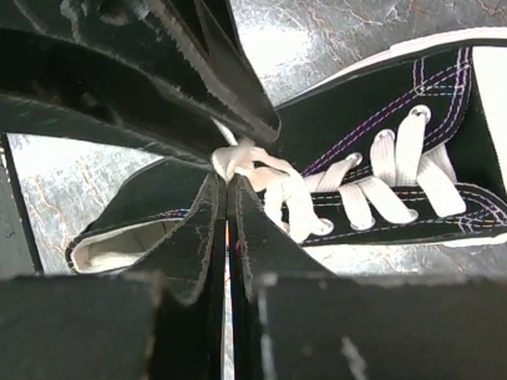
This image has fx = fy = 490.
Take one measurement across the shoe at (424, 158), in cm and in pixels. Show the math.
Physical span ≈ 8.7 cm
Endpoints: (424, 39), (425, 242)
Span in the image = √((425 - 424)² + (242 - 39)²) = 203 px
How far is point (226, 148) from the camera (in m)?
0.158
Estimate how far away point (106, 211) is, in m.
0.268
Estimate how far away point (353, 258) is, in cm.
25.2
